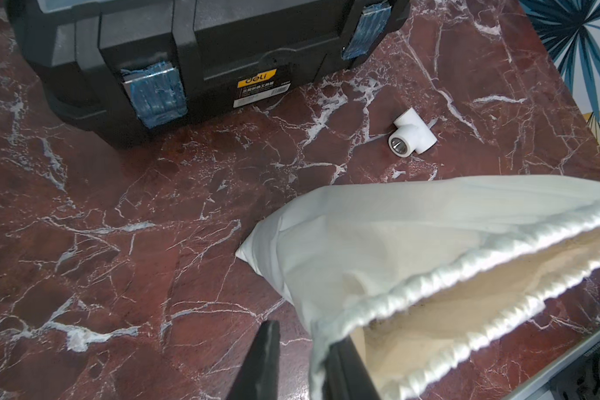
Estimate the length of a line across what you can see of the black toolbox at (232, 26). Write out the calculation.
Real span ≈ 39.4 cm
Edges: (12, 26), (400, 26)
Span in the image = 400 - 12 = 388 px
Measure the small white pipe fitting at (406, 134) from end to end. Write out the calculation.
Real span ≈ 6.1 cm
Edges: (395, 120), (421, 152)
Span in the image = √((421 - 395)² + (152 - 120)²) = 41 px
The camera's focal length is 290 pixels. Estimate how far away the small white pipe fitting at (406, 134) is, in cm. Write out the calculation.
Distance = focal length × real span / span in the image = 290 × 6.1 / 41 = 43.1 cm
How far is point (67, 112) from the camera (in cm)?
25.0
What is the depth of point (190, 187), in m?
0.367
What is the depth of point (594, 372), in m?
0.412
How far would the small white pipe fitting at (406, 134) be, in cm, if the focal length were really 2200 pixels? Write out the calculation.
Distance = focal length × real span / span in the image = 2200 × 6.1 / 41 = 327.3 cm
